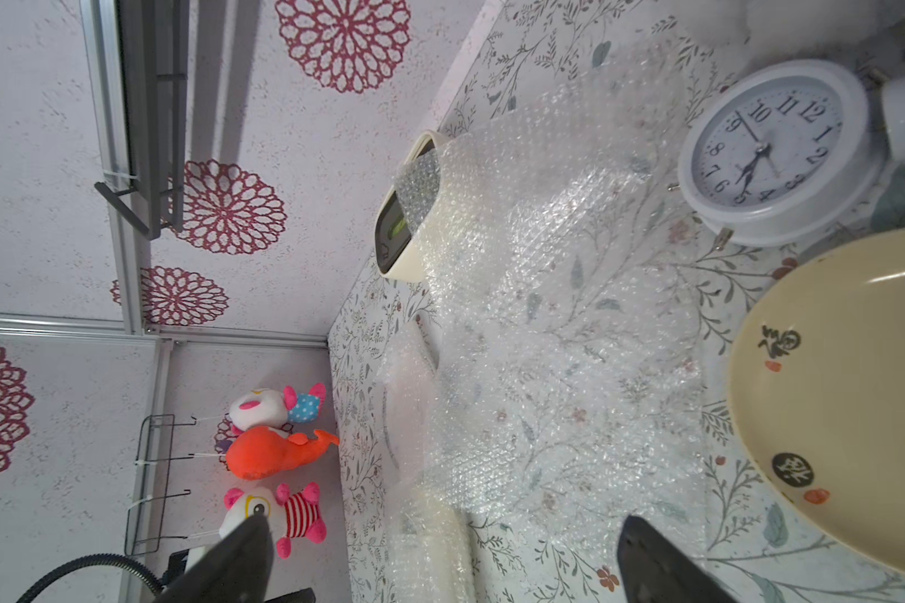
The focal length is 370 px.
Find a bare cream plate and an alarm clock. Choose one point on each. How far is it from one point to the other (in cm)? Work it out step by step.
Bare cream plate: at (856, 374), depth ~ 20.2 cm
Alarm clock: at (781, 156), depth ~ 20.5 cm
Offset across the image ~ 11.8 cm
Depth offset = 20.5 - 20.2 = 0.3 cm
Distance = sqrt(offset across the image**2 + depth offset**2) = sqrt(11.8**2 + 0.3**2) = 11.8 cm
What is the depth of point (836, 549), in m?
0.205
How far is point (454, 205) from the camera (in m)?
0.456
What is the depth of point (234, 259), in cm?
77.6
